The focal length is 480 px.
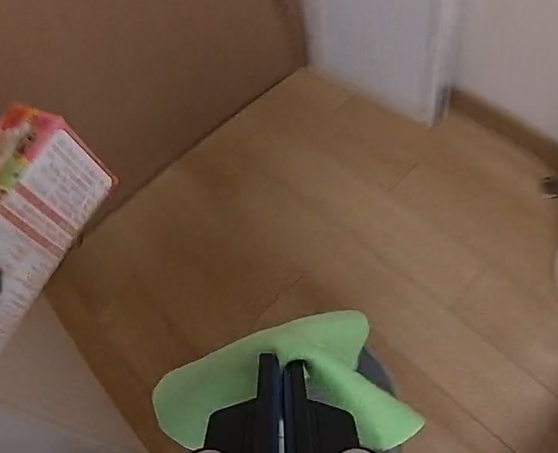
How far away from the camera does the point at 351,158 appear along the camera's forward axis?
1019 millimetres

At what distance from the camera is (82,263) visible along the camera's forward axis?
100.4 cm

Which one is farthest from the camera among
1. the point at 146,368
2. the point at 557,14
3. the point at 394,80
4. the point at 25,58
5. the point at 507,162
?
the point at 394,80

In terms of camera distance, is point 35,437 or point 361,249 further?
point 361,249

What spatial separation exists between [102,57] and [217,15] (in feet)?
0.905

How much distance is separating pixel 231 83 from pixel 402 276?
61.3cm

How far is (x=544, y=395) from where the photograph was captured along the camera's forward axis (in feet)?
2.174

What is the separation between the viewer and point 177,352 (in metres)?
0.841

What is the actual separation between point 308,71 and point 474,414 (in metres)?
0.929

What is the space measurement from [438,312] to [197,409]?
28.96 inches

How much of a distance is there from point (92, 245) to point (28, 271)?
94.8cm

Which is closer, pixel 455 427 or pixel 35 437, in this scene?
pixel 35 437

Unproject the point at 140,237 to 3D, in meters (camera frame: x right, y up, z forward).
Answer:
(-0.304, -0.023, 1.011)

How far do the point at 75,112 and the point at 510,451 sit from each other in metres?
0.997

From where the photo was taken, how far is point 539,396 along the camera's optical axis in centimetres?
66.4

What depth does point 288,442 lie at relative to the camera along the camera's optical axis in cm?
8.8

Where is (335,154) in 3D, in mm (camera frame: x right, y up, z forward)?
(125, 160, 1034)

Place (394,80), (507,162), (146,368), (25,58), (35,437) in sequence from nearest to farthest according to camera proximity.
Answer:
(35,437), (25,58), (146,368), (507,162), (394,80)

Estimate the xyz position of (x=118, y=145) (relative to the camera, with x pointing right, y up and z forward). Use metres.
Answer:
(-0.349, 0.178, 0.981)

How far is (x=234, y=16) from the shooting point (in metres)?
0.993

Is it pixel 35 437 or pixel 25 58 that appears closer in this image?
pixel 35 437

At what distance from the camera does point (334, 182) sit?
989mm

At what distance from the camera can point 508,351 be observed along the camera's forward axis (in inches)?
28.37
